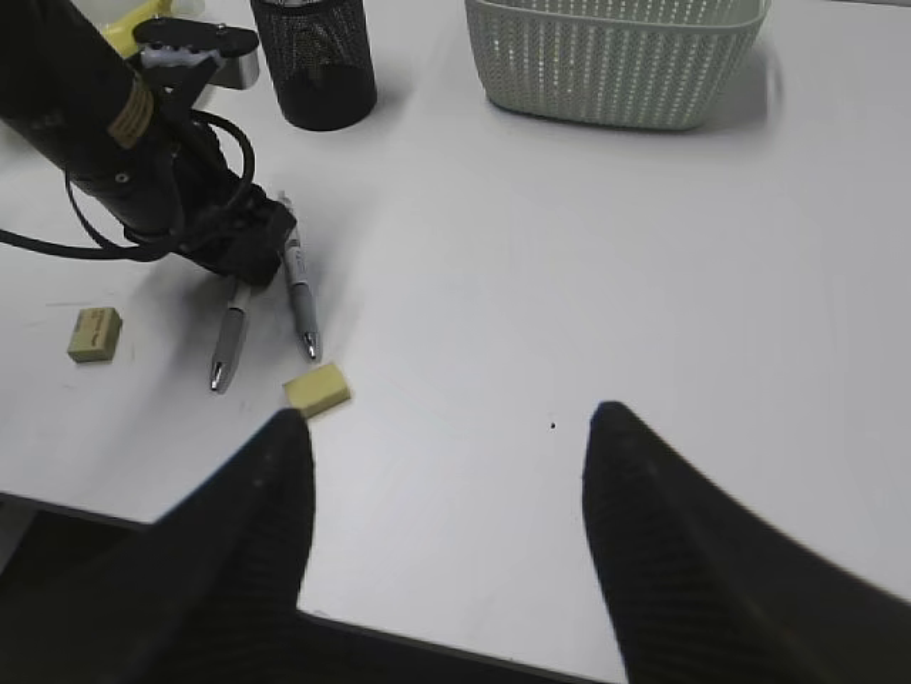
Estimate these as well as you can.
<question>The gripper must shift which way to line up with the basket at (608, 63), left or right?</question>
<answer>My answer: right.</answer>
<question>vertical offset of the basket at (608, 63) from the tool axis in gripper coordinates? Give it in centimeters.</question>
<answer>Shift 3.4 cm up.</answer>
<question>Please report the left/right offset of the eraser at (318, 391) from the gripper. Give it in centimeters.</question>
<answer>6.5 cm to the left.</answer>
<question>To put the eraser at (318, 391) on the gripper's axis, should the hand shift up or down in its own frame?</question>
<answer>Go down.</answer>
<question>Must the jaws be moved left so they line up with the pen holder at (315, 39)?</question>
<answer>Yes</answer>
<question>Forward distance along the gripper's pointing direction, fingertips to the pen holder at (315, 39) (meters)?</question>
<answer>It's 0.395 m.</answer>
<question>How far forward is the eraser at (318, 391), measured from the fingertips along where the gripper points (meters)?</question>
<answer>That'd be 0.216 m.</answer>
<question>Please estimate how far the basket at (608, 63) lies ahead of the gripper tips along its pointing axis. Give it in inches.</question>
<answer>Approx. 14.7 in.</answer>
